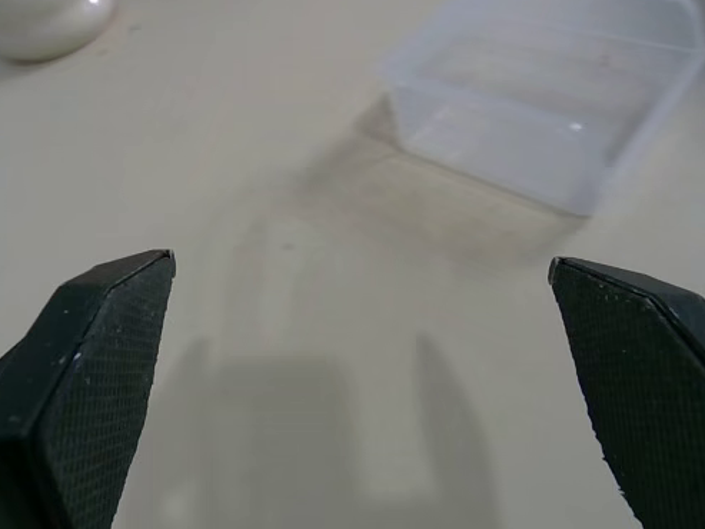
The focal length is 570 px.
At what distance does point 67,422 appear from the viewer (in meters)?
0.062

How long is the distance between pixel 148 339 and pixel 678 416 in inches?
2.93

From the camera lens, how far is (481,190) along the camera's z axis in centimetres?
24.1

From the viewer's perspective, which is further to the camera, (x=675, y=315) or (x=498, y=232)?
(x=498, y=232)

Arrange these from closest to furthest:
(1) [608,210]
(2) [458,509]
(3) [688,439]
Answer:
(3) [688,439], (2) [458,509], (1) [608,210]

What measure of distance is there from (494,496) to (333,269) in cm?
10.5

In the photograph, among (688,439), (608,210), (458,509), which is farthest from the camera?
(608,210)

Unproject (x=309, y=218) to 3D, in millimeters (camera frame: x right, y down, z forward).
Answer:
(-19, -21, 251)

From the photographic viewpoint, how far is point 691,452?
69mm

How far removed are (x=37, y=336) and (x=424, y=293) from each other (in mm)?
158

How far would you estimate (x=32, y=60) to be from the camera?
1.403ft

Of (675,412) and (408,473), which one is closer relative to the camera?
(675,412)

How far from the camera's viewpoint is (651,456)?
7.6cm

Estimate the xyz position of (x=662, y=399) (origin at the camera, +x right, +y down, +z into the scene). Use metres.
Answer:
(0.039, 0.017, 0.074)

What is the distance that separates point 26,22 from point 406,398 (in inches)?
15.15

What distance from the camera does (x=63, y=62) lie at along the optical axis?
0.421 meters

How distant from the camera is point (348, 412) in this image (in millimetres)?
185

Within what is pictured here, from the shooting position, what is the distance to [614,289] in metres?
0.085

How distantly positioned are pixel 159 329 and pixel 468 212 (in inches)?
6.37

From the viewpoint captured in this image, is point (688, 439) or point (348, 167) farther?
point (348, 167)

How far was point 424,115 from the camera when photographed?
9.56 inches

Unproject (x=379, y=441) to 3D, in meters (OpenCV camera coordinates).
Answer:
(0.008, 0.054, 0.177)
